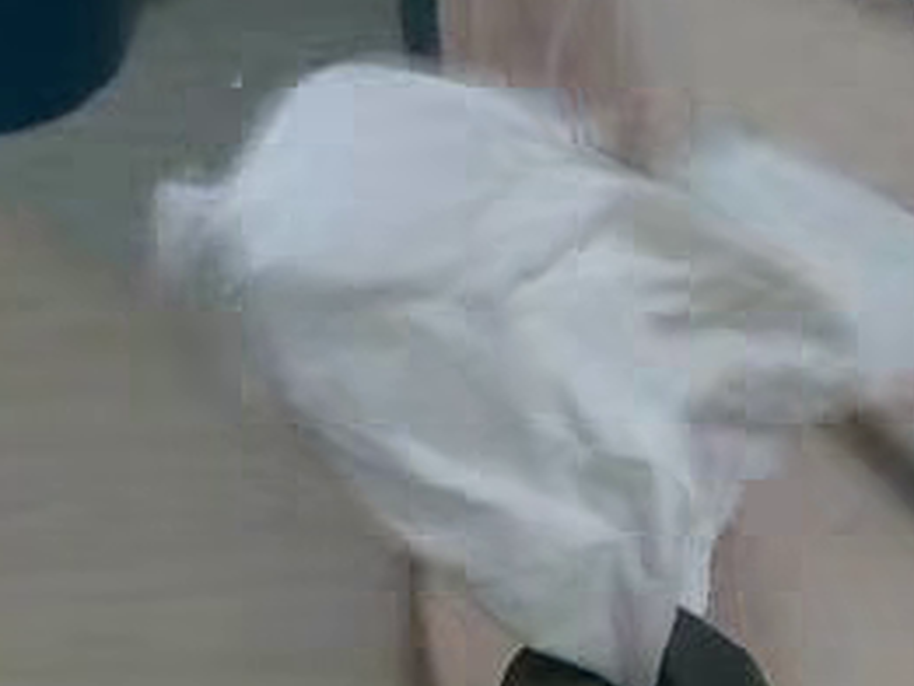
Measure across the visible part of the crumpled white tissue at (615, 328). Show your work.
Actual size ≈ 4.5 cm
Opposite edges: (353, 64), (762, 477)
Size in pixels = √((762 - 353)² + (477 - 64)²) = 581 px
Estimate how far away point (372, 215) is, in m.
0.10
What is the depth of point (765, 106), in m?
0.47
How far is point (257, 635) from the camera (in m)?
0.81
